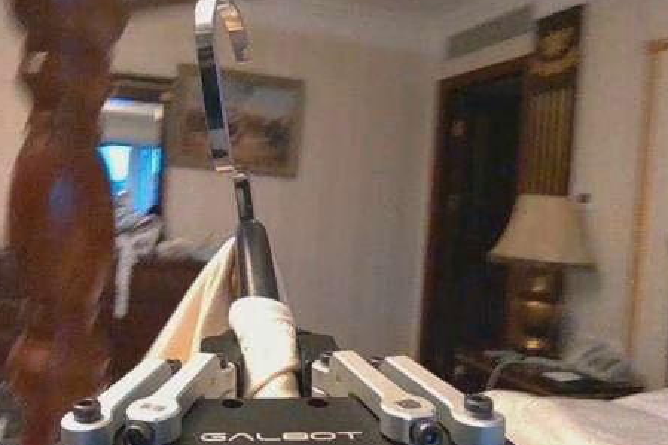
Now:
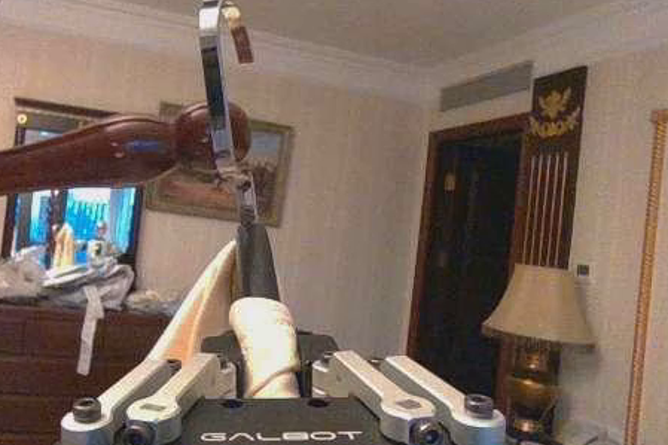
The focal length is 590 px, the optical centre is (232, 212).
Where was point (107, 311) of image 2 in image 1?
[140, 258]
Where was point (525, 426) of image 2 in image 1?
[531, 344]
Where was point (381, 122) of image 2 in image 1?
[390, 73]
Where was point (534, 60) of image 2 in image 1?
[536, 1]
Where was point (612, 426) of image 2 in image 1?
[610, 338]
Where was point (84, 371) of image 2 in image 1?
[121, 312]
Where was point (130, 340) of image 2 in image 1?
[163, 282]
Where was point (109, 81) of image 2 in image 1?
[128, 43]
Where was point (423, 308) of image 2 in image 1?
[435, 249]
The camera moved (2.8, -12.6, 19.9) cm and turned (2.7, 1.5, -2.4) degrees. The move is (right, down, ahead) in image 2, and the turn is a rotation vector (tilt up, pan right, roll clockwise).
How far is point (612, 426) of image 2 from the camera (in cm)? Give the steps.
Match in image 1: (610, 338)
Lens distortion: small
Without the rotation = (610, 338) rotated by (-2.7, -1.5, 2.4) degrees = (587, 381)
Shift in y = 381 - 426 = -45 px
Pixels from centre = 381 - 212 = 169 px
Depth = (focal length · move down - pixels from centre · move ahead) / shift = (590 · (-12.6) - 169 · 19.9) / (-45) = (-7434 - 3363.1) / (-45) = -10797.1 / (-45) = 239.9 cm
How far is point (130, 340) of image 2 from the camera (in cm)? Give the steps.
Match in image 1: (163, 282)
Lens distortion: small
Without the rotation = (163, 282) rotated by (-2.7, -1.5, 2.4) degrees = (143, 307)
Shift in y = 307 - 340 = -33 px
Pixels from centre = 307 - 212 = 95 px
Depth = (focal length · move down - pixels from centre · move ahead) / shift = (590 · (-12.6) - 95 · 19.9) / (-33) = (-7434 - 1890.5) / (-33) = -9324.5 / (-33) = 282.6 cm
